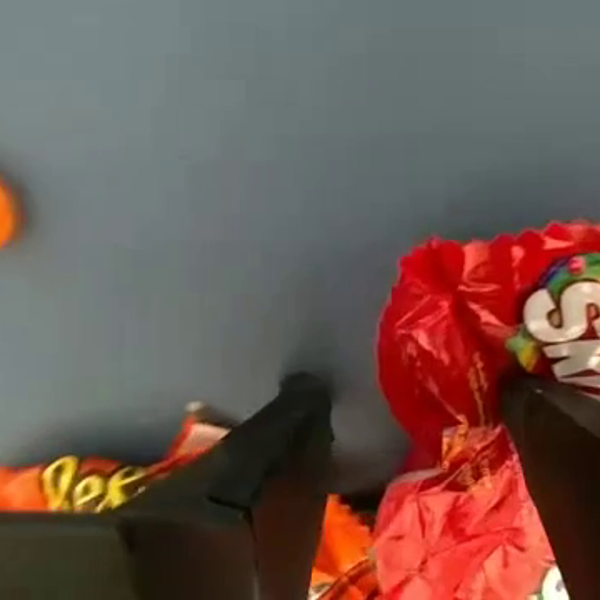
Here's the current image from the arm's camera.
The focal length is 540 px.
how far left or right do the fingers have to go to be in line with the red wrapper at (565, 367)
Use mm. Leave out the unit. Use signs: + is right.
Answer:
22
